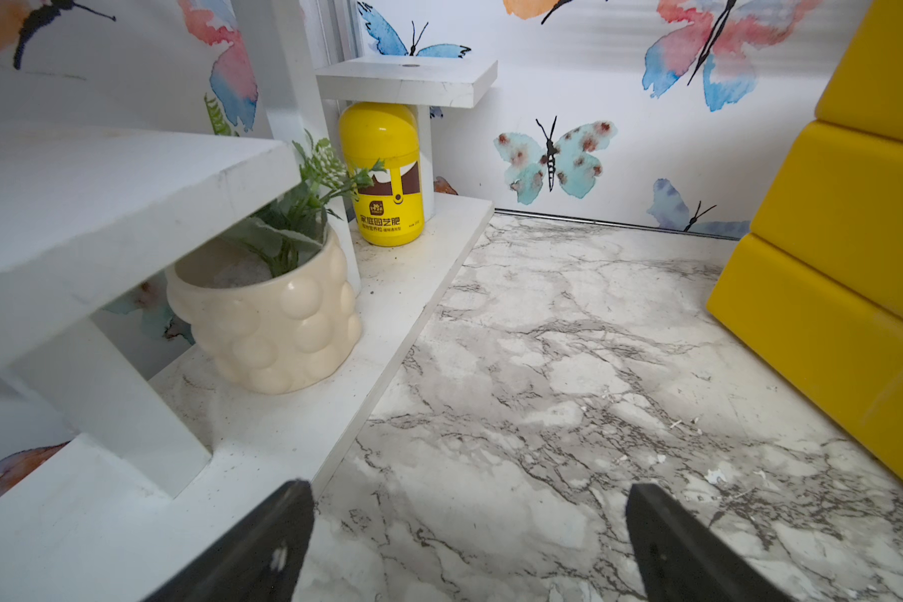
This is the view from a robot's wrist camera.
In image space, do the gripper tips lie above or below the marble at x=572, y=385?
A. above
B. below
B
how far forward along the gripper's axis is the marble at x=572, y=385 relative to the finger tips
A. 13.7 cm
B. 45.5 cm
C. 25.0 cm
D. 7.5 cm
A
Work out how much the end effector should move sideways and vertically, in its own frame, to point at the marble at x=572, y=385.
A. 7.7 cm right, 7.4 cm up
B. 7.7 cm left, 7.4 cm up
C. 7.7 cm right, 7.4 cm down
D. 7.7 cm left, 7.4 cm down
C
